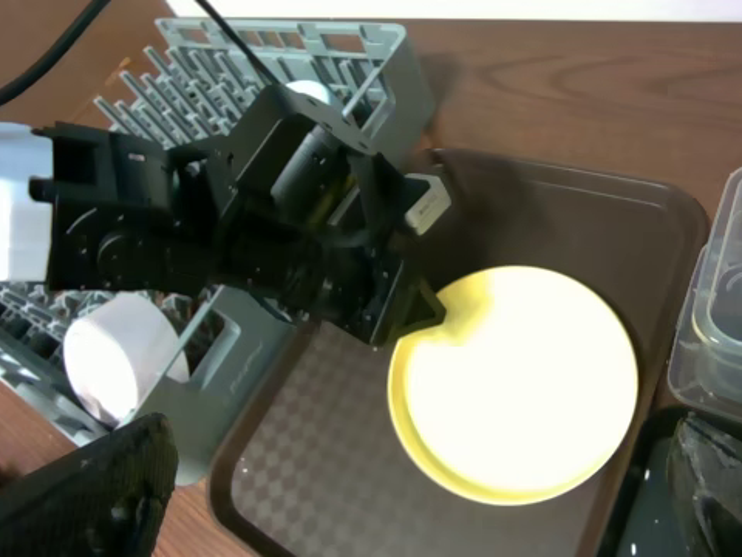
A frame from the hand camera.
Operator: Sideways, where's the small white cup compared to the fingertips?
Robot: left 9.3 inches
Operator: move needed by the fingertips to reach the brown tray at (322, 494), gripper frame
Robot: left 2.9 inches, down 9.7 inches, forward 8.4 inches
